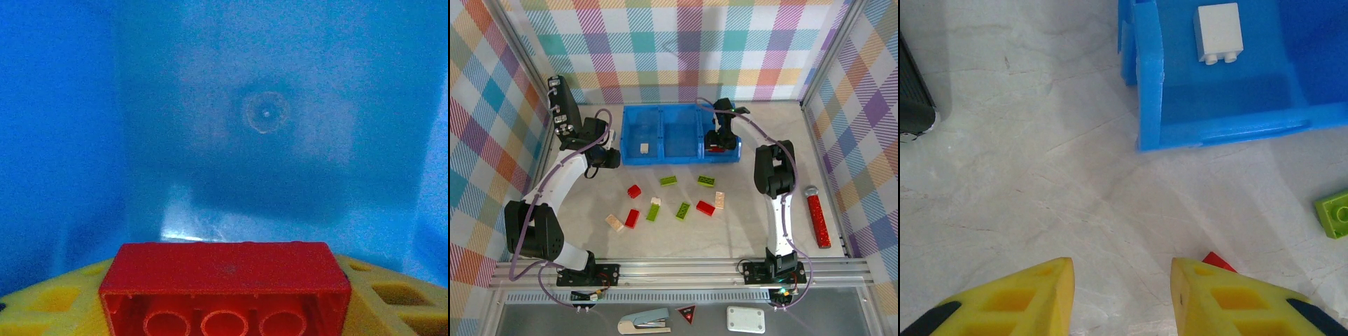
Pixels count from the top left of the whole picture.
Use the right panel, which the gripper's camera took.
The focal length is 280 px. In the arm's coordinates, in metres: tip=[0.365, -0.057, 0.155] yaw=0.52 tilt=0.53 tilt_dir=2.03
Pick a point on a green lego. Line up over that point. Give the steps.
Green lego: at (1335, 213)
Where the gripper would land: (1115, 223)
Gap right in the picture: about 0.177 m
Gap up in the picture: about 0.007 m
Picture right, in the arm's axes = (cos(yaw), sin(yaw)) = (cos(0.52), sin(0.52)) = (0.868, 0.497)
Picture up, in the arm's axes = (-sin(yaw), cos(yaw)) = (-0.497, 0.868)
Move = gap right * picture right + gap up * picture up = 0.177 * (0.868, 0.497) + 0.007 * (-0.497, 0.868) = (0.150, 0.094) m
Goal = tip + move = (0.365, -0.057) + (0.150, 0.094) = (0.515, 0.037) m
Length of the move = sqrt(0.150^2 + 0.094^2) = 0.177 m
Lined up to begin with (within 0.02 m)? 0.177 >= 0.02, so no
